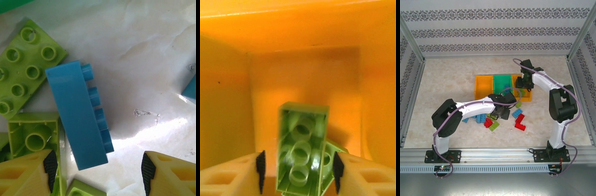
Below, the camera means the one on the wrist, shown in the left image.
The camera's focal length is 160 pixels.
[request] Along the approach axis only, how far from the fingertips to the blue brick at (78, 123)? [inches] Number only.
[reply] 0.4
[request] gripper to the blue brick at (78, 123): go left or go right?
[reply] left
